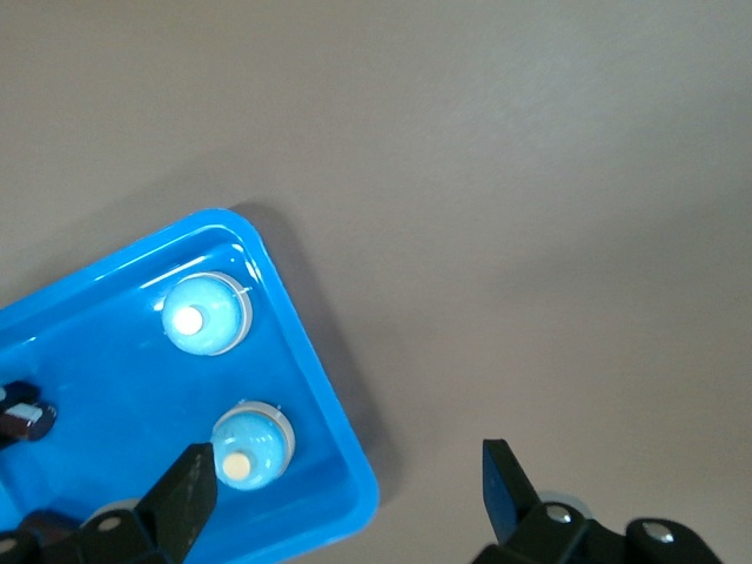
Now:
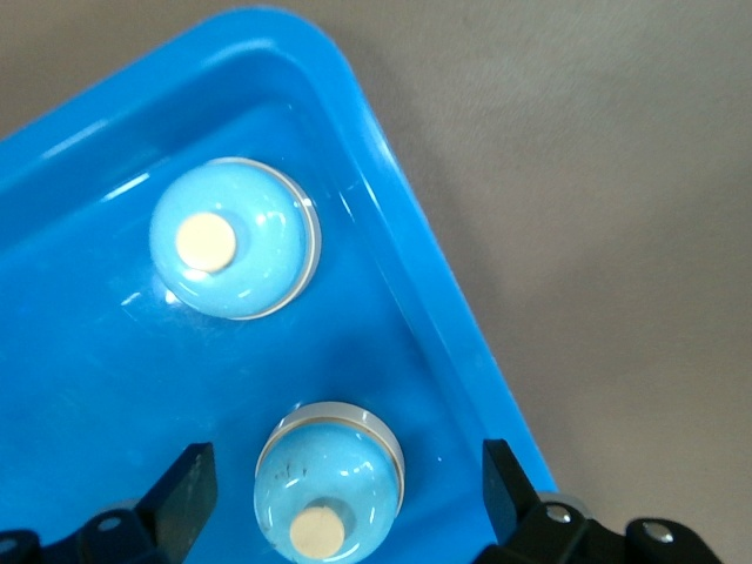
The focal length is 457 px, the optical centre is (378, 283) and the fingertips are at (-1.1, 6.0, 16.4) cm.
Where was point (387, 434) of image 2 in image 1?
[284, 421]
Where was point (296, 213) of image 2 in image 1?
[234, 300]
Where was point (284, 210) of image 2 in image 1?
[228, 300]
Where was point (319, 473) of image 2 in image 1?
[240, 437]
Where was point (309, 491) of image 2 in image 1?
[234, 445]
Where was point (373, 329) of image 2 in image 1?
[278, 362]
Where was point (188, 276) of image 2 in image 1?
[179, 336]
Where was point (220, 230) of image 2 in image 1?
[194, 315]
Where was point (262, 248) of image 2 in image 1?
[216, 321]
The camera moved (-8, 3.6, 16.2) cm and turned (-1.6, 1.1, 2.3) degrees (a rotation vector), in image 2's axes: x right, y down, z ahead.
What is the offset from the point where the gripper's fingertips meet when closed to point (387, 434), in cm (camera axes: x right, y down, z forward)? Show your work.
In image 1: (284, 421)
Lens distortion: small
Corrected for the turn = (284, 421) rotated by (1.6, -1.1, -2.3) degrees = (281, 412)
Disparity in x = 281 - 387 = -106 px
Pixels from centre = 281 - 378 = -97 px
Depth = (focal length * move right - pixels from centre * move ahead) / disparity = (457 * (-8) - (-97) * 16.2) / (-106) = (-3656 - (-1571.4)) / (-106) = -2084.6 / (-106) = 19.7 cm
Right of the camera = (x - centre x) * depth / focal length = (387 - 378) * 19.7 / 457 = 0.4 cm
Down from the camera = (y - centre y) * depth / focal length = (434 - 283) * 19.7 / 457 = 6.5 cm
Offset = (right, down, depth) - fingertips = (0.4, 6.5, 19.7) - (-1.1, 6.0, 16.4) = (1.5, 0.5, 3.3) cm
Between the fingers? no
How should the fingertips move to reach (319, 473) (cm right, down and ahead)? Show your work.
In image 1: (240, 437)
Lens distortion: small
Corrected for the turn = (240, 437) rotated by (1.6, -1.1, -2.3) degrees = (238, 429)
Disparity in x = 238 - 319 = -81 px
Pixels from centre = 238 - 378 = -140 px
Depth = (focal length * move right - pixels from centre * move ahead) / disparity = (457 * (-8) - (-140) * 16.2) / (-81) = (-3656 - (-2268)) / (-81) = -1388 / (-81) = 17.1 cm
Right of the camera = (x - centre x) * depth / focal length = (319 - 378) * 17.1 / 457 = -2.2 cm
Down from the camera = (y - centre y) * depth / focal length = (473 - 283) * 17.1 / 457 = 7.1 cm
Offset = (right, down, depth) - fingertips = (-2.2, 7.1, 17.1) - (-1.1, 6.0, 16.4) = (-1.1, 1.1, 0.7) cm
Between the fingers? maybe
